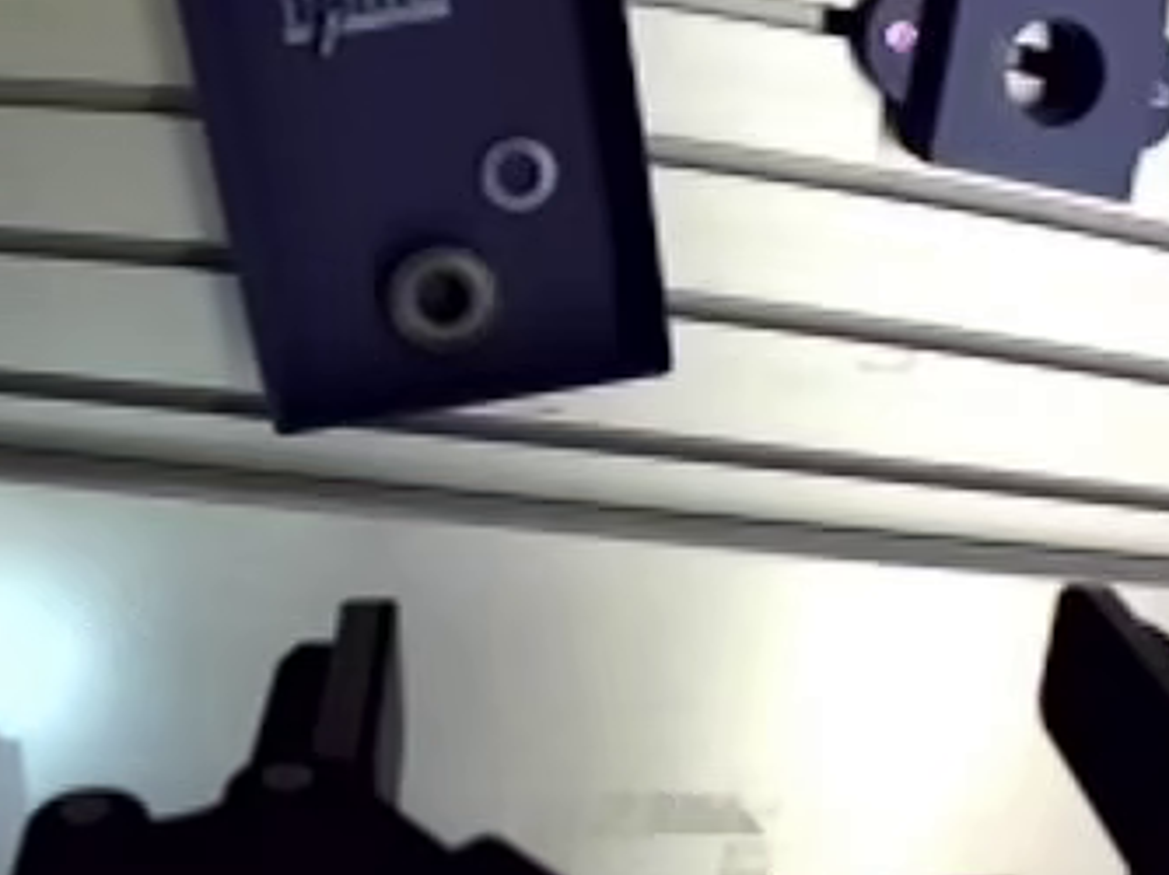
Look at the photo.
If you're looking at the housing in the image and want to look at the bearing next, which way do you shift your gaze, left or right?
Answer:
left
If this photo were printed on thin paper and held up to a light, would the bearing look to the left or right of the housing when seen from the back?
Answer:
right
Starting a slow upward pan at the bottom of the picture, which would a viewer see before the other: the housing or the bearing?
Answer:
the bearing
